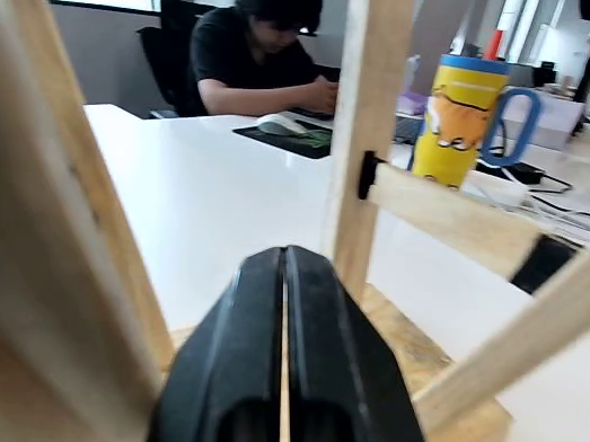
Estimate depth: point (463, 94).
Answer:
17.8 in
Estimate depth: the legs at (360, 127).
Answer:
6.6 in
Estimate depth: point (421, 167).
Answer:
20.3 in
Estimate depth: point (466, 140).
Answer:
18.5 in
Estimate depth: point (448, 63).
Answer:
18.3 in
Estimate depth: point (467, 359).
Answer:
5.3 in
